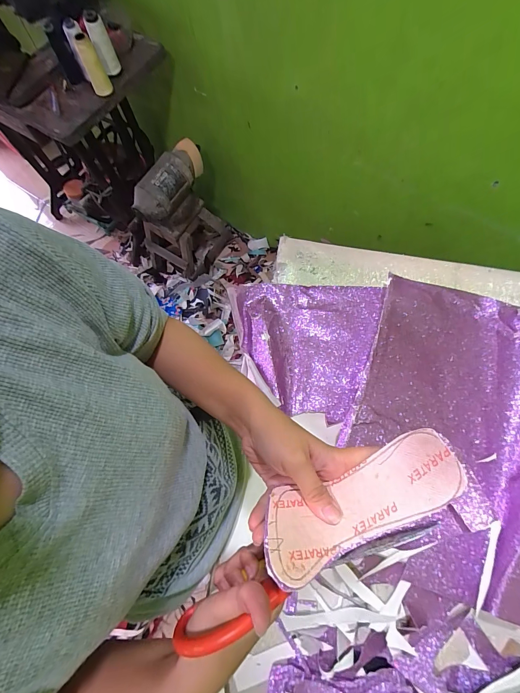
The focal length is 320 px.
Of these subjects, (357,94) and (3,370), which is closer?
(3,370)

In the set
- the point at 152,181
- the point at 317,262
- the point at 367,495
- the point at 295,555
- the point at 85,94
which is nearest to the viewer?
the point at 295,555

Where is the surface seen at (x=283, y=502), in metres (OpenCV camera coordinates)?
(0.018, 0.123, 0.250)

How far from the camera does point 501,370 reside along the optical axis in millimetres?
532

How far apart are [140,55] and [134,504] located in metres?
1.214

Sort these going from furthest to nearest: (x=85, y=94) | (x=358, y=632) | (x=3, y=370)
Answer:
1. (x=85, y=94)
2. (x=358, y=632)
3. (x=3, y=370)

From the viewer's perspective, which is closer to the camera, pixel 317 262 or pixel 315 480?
pixel 315 480

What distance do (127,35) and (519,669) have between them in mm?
1563

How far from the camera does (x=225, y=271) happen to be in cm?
150.3

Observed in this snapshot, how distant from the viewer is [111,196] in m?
1.206

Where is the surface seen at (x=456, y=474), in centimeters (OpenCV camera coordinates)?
(12.3, 8.0, 19.8)

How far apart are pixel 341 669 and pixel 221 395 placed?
415 mm

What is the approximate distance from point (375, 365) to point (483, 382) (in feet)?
0.669

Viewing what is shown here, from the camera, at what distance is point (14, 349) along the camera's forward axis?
188 millimetres

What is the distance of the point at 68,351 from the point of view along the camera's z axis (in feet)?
0.693

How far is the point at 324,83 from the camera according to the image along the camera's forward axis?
84.0cm

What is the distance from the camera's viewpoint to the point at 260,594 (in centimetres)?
20.8

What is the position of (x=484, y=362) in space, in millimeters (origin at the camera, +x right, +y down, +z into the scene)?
(382, 27, 537)

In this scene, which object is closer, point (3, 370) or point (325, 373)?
point (3, 370)

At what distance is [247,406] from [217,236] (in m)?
1.382

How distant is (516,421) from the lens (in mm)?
505

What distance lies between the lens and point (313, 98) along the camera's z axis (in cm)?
88.8

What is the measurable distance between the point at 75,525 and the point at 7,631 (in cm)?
5.4
